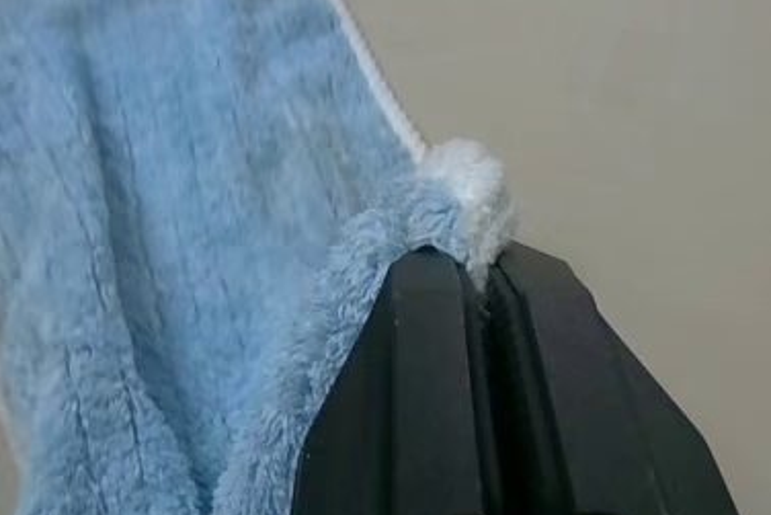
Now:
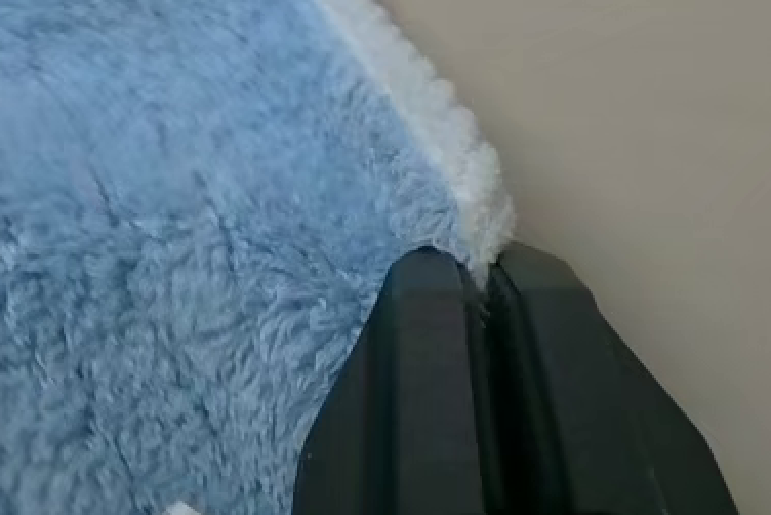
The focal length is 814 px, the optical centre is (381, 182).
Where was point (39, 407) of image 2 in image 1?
out of view
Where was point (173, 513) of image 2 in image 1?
out of view
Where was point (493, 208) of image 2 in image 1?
moved
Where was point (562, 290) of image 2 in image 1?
on the gripper
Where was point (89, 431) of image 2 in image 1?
out of view
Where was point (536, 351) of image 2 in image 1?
on the gripper
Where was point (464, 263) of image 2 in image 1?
on the gripper
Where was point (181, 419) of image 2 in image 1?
out of view
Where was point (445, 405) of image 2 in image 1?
on the gripper
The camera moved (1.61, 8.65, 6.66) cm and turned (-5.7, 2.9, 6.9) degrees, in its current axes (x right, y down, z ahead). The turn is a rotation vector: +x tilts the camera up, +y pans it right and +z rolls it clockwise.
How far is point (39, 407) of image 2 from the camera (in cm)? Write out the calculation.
Same point in image 1: out of view, so can't triangulate
Estimated depth ≈ 9.1 cm
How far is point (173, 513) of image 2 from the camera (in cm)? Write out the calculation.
Same point in image 1: out of view, so can't triangulate
Estimated depth ≈ 8.7 cm
